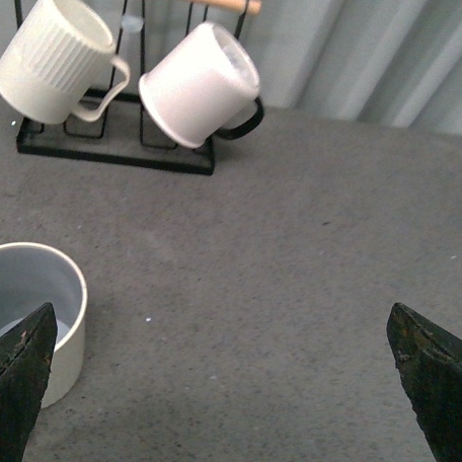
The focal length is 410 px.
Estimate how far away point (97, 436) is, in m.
0.275
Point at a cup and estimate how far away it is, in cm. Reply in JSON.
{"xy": [63, 46], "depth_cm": 34.1}
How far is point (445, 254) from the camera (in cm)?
46.2
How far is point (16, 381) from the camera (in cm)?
7.9
